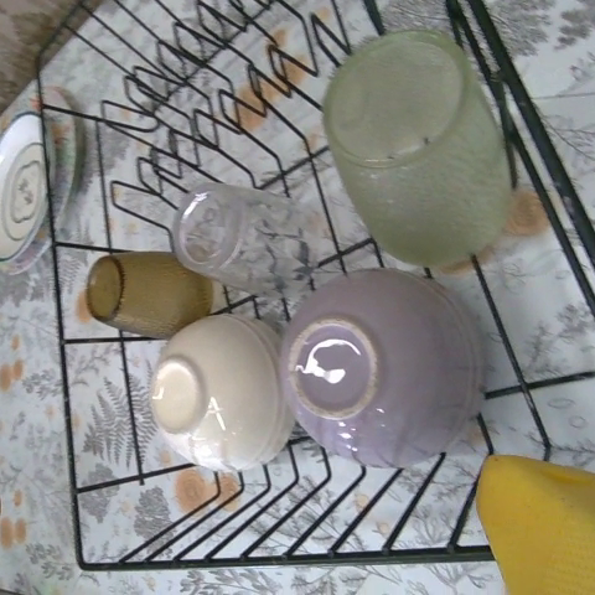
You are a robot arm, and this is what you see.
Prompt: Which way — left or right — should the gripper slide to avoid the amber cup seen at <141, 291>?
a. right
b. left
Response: a

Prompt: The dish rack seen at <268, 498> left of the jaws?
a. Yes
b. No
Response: b

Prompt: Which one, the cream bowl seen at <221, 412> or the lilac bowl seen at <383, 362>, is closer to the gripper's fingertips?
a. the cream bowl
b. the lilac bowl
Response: b

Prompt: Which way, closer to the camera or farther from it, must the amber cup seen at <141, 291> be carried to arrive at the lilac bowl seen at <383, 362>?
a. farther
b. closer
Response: b

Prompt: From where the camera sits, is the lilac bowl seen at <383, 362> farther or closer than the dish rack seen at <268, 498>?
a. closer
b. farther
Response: a

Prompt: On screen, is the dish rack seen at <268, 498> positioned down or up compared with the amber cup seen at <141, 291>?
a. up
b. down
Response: b

